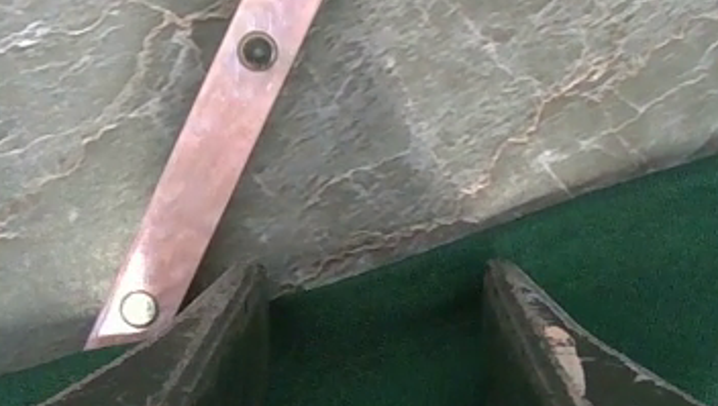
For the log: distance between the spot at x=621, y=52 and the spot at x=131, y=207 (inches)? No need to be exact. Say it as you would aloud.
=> three inches
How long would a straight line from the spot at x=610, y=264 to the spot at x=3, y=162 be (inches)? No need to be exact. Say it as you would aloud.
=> four inches
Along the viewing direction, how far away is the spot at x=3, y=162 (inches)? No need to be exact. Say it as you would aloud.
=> six inches
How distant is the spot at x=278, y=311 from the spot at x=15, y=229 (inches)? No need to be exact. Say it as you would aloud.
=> two inches
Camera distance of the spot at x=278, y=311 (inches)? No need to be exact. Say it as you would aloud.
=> six inches
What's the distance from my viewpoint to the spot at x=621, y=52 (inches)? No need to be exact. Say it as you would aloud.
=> six inches
